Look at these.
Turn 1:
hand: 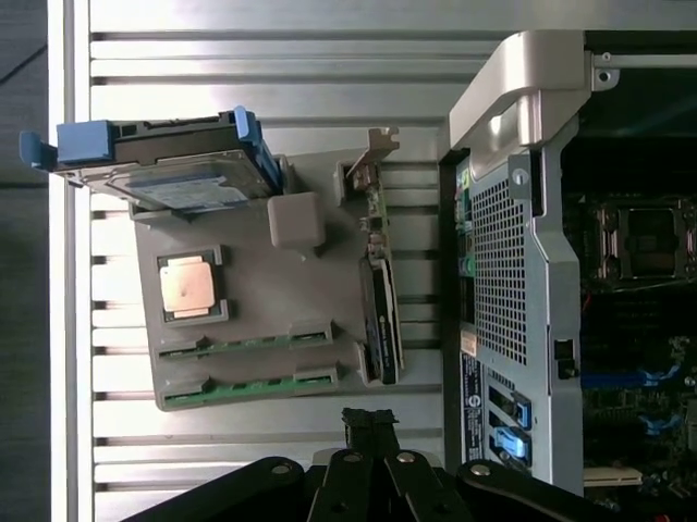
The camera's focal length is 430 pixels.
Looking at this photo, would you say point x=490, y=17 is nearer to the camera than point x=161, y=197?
No
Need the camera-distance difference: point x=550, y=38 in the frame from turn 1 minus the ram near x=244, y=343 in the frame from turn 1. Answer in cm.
Approx. -14.3 cm
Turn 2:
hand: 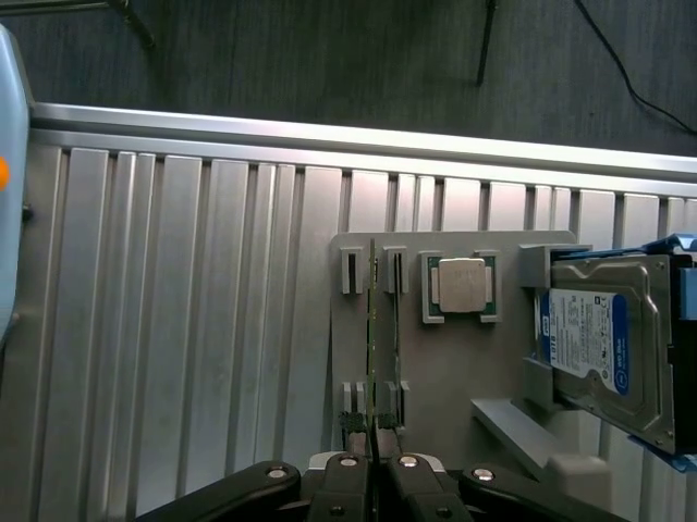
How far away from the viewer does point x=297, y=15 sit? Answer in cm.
Approx. 123.0 cm
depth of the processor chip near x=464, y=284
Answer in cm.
Approx. 34.2 cm
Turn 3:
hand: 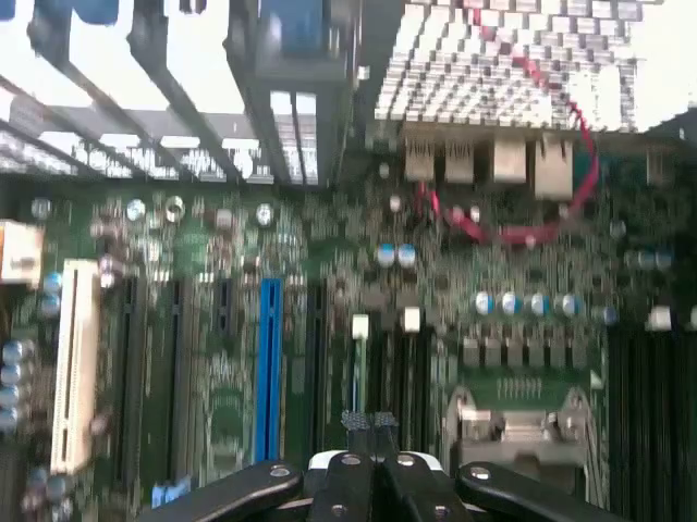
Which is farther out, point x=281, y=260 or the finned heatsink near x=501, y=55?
Point x=281, y=260
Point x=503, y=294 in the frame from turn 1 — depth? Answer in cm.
Approx. 27.1 cm
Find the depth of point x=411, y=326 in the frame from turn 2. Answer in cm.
Approx. 35.3 cm
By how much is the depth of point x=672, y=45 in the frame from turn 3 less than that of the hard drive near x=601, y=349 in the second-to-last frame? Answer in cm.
15.2 cm
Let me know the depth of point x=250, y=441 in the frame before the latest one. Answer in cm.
Approx. 35.9 cm
